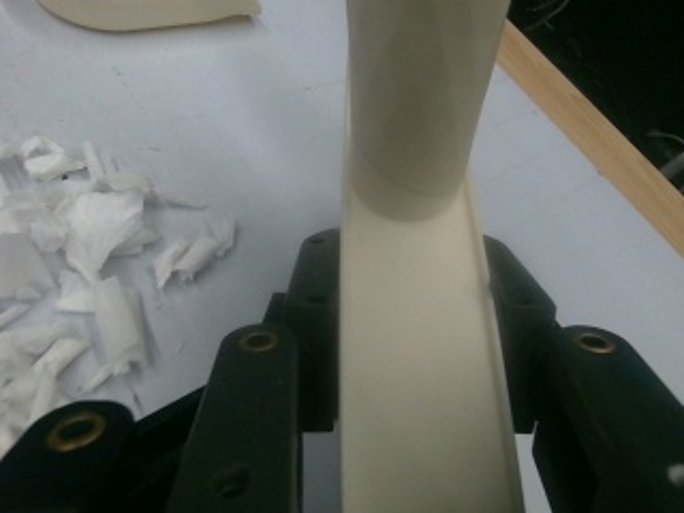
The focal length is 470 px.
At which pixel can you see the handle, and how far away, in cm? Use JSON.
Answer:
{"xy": [420, 353], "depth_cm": 7.8}

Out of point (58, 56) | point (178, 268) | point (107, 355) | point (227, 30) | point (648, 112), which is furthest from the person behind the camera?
point (648, 112)

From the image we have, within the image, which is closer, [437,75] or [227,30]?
[437,75]

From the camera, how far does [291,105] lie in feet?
0.77

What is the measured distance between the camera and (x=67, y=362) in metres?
0.14

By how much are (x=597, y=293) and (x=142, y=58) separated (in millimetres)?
250

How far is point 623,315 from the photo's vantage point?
0.23 metres

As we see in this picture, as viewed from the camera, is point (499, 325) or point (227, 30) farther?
point (227, 30)

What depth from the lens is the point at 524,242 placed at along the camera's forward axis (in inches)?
9.26

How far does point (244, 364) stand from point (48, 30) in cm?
21.6

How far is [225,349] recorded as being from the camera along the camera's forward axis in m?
0.07

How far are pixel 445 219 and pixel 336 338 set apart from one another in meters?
0.03

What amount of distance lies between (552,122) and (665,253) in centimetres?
11.6

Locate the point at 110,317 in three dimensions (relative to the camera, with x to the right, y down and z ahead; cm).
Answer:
(-7.6, 2.0, 15.5)

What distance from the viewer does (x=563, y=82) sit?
0.37 meters

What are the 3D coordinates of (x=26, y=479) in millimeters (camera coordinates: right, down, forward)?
(-35, 25, 53)

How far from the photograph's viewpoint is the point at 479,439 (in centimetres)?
6.9

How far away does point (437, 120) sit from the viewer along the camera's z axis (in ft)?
0.27
